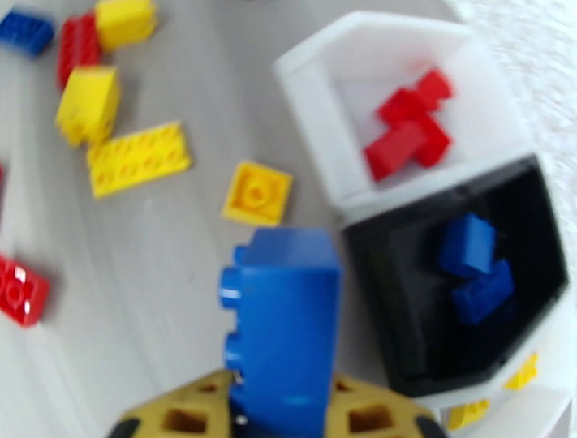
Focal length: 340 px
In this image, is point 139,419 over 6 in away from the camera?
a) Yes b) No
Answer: b) No
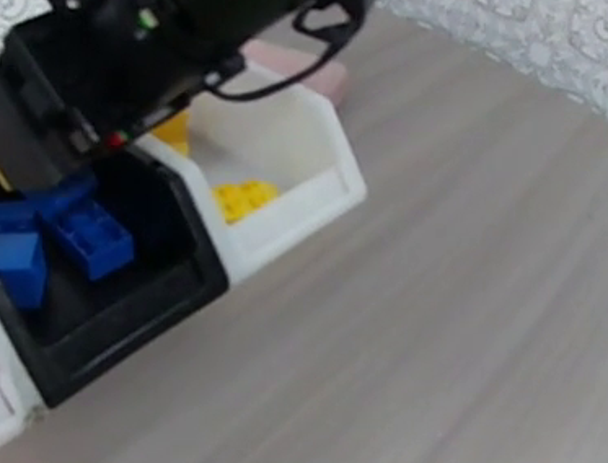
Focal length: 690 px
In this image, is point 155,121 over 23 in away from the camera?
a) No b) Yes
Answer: a) No
